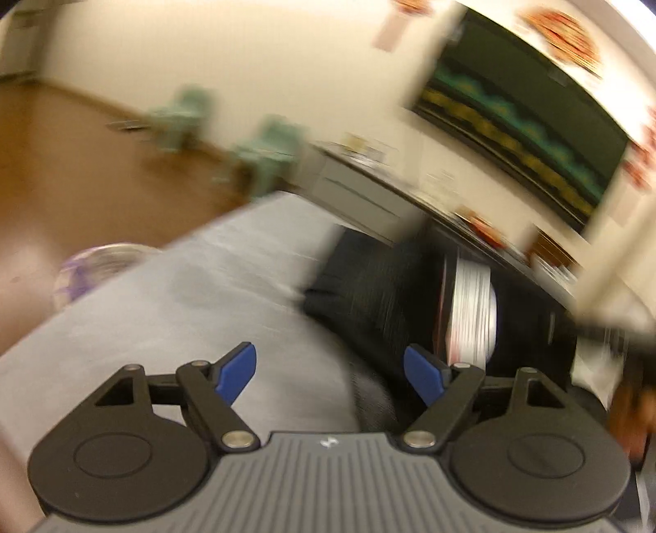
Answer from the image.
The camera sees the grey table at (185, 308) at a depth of 0.32 metres.
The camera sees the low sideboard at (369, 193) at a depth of 1.53 metres.
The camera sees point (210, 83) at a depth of 1.79 metres.
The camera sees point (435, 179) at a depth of 1.53 metres.
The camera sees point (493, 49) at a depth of 1.18 metres.
